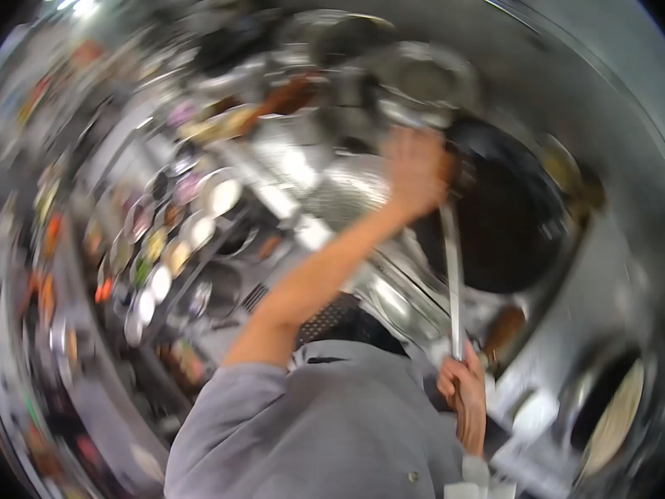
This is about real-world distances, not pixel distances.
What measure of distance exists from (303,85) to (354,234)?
23.28 inches

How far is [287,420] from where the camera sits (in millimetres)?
206

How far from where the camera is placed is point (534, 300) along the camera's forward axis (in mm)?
577

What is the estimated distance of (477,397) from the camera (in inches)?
11.91

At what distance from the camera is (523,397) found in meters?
0.508

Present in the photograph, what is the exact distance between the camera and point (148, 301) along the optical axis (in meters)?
0.740

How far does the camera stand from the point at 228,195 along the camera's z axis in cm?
71.3

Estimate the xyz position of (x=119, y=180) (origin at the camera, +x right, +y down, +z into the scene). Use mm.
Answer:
(-2330, -753, 1987)

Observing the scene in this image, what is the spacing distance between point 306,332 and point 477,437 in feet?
4.184

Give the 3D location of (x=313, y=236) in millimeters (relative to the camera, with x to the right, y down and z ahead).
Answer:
(-54, -37, 712)

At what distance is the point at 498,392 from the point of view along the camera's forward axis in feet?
1.794

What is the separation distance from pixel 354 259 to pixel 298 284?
0.301 ft

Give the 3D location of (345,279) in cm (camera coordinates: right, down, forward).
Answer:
(1.8, 4.3, 36.8)

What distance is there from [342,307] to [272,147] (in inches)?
39.70

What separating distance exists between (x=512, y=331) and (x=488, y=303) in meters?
0.132

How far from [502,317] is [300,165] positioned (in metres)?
0.825

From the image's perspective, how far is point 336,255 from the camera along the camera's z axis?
0.349 meters

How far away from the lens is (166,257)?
0.753m
